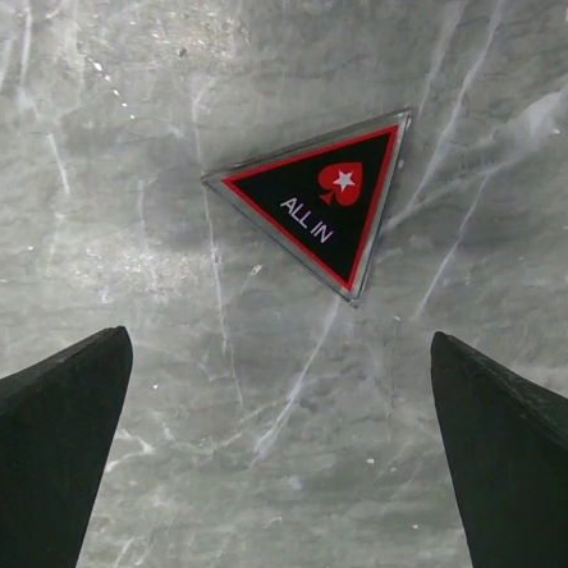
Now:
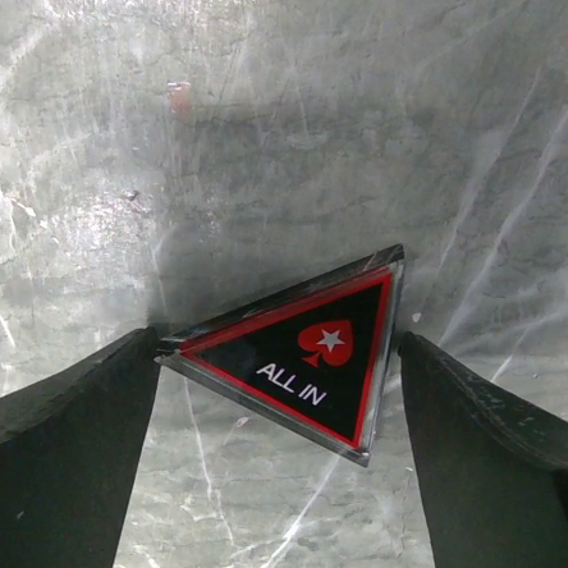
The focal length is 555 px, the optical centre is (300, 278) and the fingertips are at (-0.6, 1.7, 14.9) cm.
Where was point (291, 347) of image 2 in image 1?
[311, 184]
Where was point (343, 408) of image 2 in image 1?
[345, 249]
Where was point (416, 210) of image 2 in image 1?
[399, 67]
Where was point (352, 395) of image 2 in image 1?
[354, 236]
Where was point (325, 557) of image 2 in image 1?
[324, 420]
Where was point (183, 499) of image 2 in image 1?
[200, 356]
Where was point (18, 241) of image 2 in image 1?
[85, 93]
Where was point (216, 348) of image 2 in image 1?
[250, 179]
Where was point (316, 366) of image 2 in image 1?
[329, 204]
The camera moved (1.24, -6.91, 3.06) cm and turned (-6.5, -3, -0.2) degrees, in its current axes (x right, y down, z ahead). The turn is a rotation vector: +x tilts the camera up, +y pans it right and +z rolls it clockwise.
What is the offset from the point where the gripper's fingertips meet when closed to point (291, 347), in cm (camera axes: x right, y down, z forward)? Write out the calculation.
Match in image 1: (311, 184)
Lens distortion: small
Corrected for the turn = (311, 184) rotated by (6.5, 3, 0.2) degrees = (341, 117)
Shift in y = 117 − 347 = -230 px
Pixels from centre = 117 − 278 = -161 px
Depth = (focal length × move down − pixels from centre × move ahead) ÷ shift = (555 × (-6.91) − (-161) × 3.06) ÷ (-230) = (-3835.05 − (-492.66)) ÷ (-230) = -3342.39 ÷ (-230) = 14.5 cm
Right of the camera = (x − centre x) × depth ÷ focal length = (291 − 300) × 14.5 ÷ 555 = -0.2 cm
Down from the camera = (y − centre y) × depth ÷ focal length = (347 − 278) × 14.5 ÷ 555 = 1.8 cm
From the fingertips = (right, down, depth) − fingertips = (-0.2, 1.8, 14.5) − (-0.6, 1.7, 14.9) = (0.4, 0.1, -0.4) cm
If I closed now, would that point be between the fingertips? yes
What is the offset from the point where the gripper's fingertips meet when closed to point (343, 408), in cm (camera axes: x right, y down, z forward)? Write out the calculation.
Match in image 1: (345, 249)
Lens distortion: small
Corrected for the turn = (345, 249) rotated by (6.5, 3, 0.2) degrees = (375, 185)
Shift in y = 185 − 408 = -223 px
Pixels from centre = 185 − 278 = -93 px
Depth = (focal length × move down − pixels from centre × move ahead) ÷ shift = (555 × (-6.91) − (-93) × 3.06) ÷ (-223) = (-3835.05 − (-284.58)) ÷ (-223) = -3550.47 ÷ (-223) = 15.9 cm
Right of the camera = (x − centre x) × depth ÷ focal length = (343 − 300) × 15.9 ÷ 555 = 1.2 cm
Down from the camera = (y − centre y) × depth ÷ focal length = (408 − 278) × 15.9 ÷ 555 = 3.7 cm
From the fingertips = (right, down, depth) − fingertips = (1.2, 3.7, 15.9) − (-0.6, 1.7, 14.9) = (1.8, 2.0, 1.0) cm
If I closed now, would that point be between the fingertips? no
